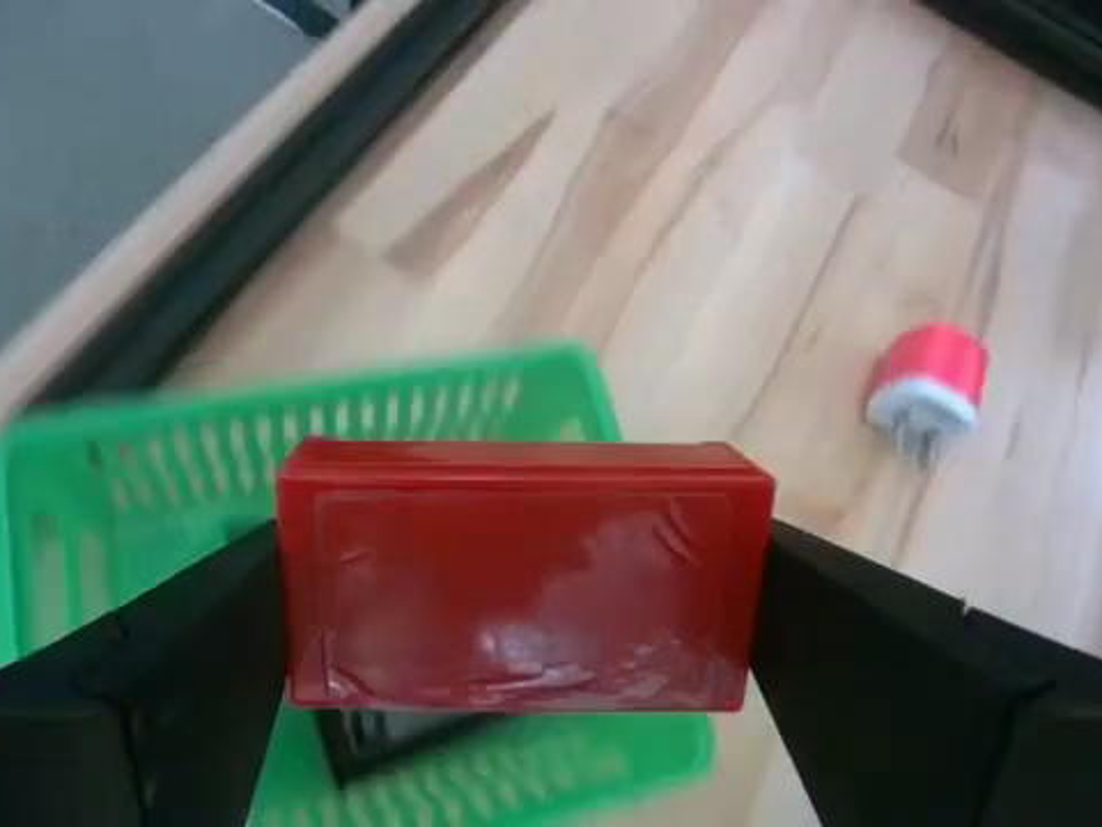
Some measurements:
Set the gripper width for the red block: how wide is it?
I'd estimate 3.4 centimetres.
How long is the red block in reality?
Best guess, 6.0 centimetres.
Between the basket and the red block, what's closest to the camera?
the red block
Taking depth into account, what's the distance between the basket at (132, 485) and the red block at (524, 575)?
Roughly 14.9 centimetres.
